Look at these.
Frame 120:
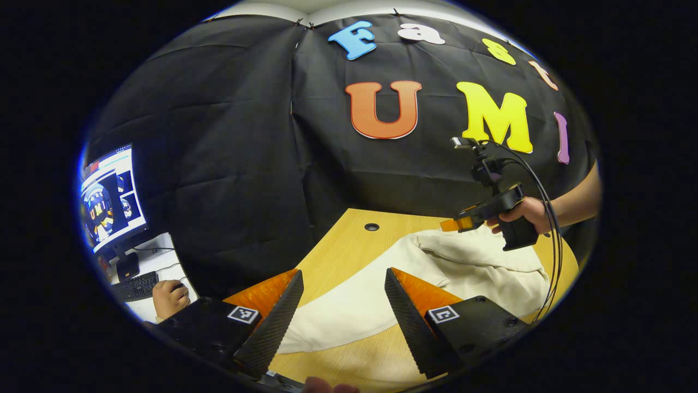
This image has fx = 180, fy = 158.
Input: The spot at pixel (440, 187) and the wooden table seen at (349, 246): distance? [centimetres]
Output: Roughly 43.0 cm in a straight line.
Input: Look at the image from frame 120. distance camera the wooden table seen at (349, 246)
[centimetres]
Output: It's about 47.9 cm away.
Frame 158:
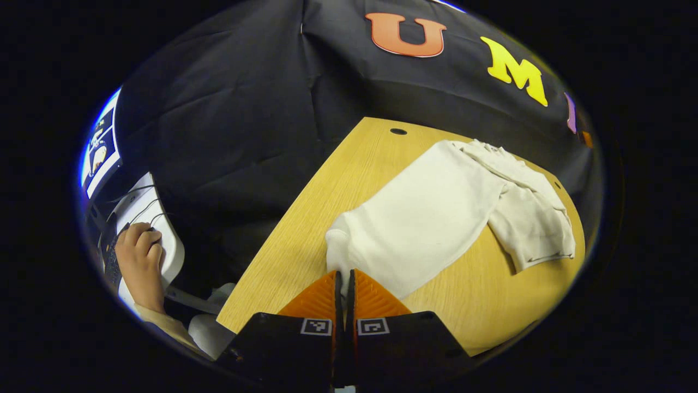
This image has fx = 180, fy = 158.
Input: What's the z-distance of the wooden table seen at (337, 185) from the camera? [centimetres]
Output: Roughly 26.1 cm.
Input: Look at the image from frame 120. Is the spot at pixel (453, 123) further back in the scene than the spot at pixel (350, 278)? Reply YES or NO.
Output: YES.
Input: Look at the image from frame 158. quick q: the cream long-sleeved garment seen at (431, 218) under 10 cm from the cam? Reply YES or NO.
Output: NO.
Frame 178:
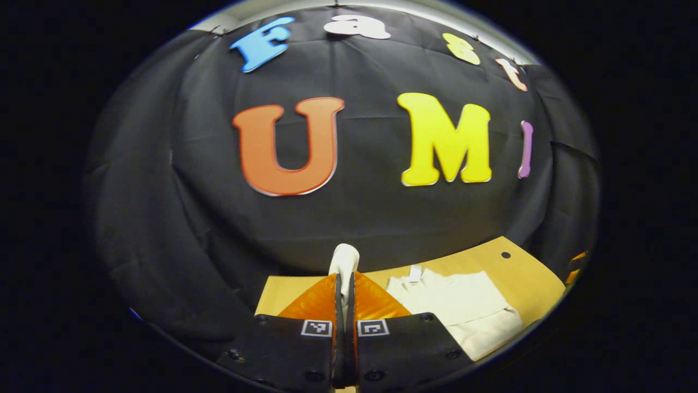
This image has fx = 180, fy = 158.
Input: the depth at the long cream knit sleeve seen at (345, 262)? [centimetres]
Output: Its depth is about 14.6 cm.
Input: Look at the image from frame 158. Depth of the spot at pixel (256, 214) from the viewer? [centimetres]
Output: The camera is 66.6 cm from the spot at pixel (256, 214).
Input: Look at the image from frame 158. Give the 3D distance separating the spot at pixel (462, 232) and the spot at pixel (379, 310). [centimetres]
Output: roughly 16.6 cm
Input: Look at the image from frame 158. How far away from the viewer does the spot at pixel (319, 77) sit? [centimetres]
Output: 49.5 cm, roughly.
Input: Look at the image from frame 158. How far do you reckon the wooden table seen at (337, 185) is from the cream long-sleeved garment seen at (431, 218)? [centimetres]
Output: ~14.3 cm
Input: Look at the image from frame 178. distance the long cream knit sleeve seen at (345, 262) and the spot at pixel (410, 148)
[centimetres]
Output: Around 37.7 cm.
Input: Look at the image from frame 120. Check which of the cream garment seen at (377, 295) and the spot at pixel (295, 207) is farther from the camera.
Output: That would be the spot at pixel (295, 207).
